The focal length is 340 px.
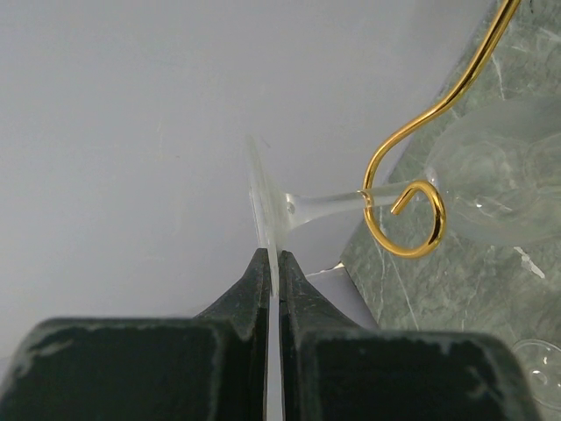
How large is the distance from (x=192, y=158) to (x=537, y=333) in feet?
1.30

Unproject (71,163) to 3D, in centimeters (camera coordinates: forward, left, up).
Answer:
(30.3, 18.6, 4.4)

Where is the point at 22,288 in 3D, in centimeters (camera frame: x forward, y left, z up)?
(39.3, 29.8, -8.8)

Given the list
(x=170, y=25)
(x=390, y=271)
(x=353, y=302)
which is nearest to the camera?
(x=170, y=25)

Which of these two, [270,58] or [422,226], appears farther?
[422,226]

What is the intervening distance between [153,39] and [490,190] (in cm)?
24.6

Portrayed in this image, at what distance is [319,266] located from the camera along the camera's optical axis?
2.163 ft

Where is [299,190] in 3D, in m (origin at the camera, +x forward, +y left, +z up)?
(0.459, -0.026, 0.029)

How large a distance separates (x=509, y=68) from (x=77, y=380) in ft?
1.39

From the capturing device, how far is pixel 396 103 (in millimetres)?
406

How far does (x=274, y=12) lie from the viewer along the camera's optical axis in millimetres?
274

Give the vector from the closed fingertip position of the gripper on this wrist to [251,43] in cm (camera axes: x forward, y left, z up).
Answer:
(13.6, 2.5, 16.0)

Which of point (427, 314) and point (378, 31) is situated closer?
point (378, 31)

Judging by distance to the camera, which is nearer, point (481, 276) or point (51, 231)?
point (51, 231)

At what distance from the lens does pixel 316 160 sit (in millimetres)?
427

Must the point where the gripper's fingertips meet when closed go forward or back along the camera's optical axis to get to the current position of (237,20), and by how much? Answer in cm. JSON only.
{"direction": "forward", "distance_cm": 11.8}

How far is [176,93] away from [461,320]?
0.42m

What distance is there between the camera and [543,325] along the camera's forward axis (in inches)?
13.42

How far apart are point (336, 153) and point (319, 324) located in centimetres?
37.7

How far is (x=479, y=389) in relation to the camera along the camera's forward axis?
3.0cm

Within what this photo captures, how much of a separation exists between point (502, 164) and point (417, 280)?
0.38 meters

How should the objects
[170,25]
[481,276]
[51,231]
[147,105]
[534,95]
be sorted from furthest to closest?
[481,276]
[51,231]
[534,95]
[147,105]
[170,25]

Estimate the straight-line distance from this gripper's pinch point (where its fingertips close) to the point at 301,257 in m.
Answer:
0.46

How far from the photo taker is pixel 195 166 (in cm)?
36.2

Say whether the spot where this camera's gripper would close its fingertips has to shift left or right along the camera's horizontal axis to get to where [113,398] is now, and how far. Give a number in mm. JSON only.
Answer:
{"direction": "left", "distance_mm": 16}

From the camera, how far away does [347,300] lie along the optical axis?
645mm

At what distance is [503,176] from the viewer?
0.14 m
